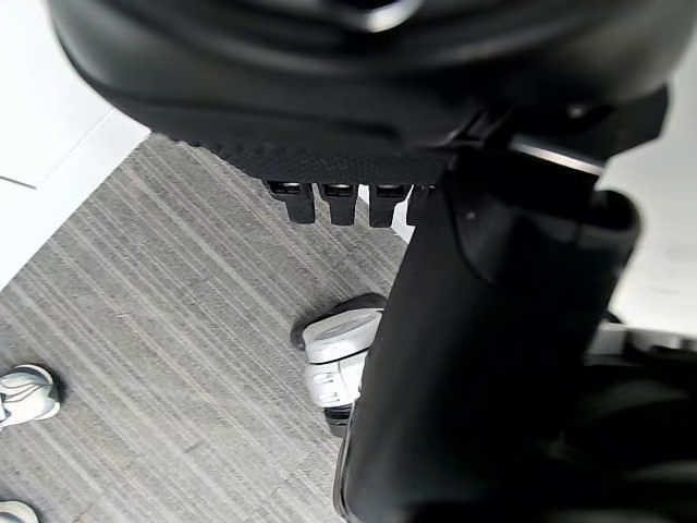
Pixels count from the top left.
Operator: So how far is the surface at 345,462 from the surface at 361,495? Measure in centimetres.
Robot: 1.0 cm
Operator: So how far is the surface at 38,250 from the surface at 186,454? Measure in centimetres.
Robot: 48.7 cm
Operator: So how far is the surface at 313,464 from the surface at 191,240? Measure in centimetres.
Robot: 48.1 cm
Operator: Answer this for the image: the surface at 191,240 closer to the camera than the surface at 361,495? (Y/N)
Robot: N
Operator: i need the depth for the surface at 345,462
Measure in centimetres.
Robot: 8.1 cm
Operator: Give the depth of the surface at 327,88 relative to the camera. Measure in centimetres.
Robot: 4.7 cm
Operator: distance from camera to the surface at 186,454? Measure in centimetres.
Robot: 61.4 cm
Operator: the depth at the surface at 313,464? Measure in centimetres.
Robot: 61.2 cm
